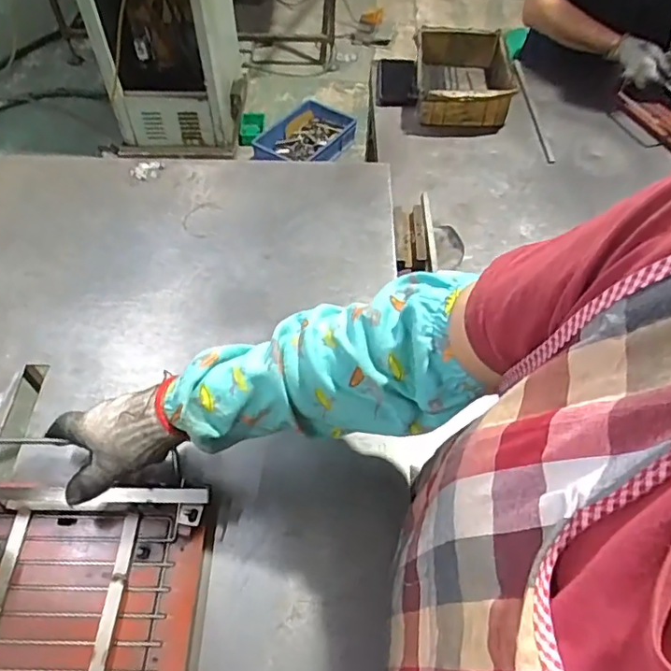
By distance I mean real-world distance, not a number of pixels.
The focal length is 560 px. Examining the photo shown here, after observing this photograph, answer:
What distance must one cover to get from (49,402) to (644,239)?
55.1cm

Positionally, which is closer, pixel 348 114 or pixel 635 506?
pixel 635 506

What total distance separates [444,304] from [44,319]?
478mm

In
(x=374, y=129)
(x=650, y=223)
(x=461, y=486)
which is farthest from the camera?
(x=374, y=129)

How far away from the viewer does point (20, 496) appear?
0.48 m

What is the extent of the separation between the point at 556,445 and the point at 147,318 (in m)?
0.51

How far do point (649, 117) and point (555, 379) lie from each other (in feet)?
3.44

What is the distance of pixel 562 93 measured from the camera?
116.8cm

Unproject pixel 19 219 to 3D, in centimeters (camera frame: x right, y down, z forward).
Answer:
(-41.8, -15.3, 73.2)

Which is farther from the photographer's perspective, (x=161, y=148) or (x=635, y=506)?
(x=161, y=148)

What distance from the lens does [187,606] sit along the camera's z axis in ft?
1.49

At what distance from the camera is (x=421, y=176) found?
1.01 meters

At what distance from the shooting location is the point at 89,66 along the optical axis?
95.20 inches

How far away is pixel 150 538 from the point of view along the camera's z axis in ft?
1.59

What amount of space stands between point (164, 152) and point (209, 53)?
0.40 metres

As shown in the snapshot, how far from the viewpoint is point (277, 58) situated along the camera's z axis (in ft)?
8.25

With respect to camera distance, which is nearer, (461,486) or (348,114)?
(461,486)

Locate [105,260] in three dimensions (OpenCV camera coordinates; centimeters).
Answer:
(-28.9, -9.4, 69.6)

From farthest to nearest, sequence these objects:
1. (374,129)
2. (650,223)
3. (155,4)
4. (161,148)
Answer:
(161,148)
(155,4)
(374,129)
(650,223)

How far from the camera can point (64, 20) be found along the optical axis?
2355mm

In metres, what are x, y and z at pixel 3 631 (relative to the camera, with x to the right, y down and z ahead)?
(-0.267, 0.237, 0.440)

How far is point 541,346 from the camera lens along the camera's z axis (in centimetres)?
29.9

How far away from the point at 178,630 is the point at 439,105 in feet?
3.13
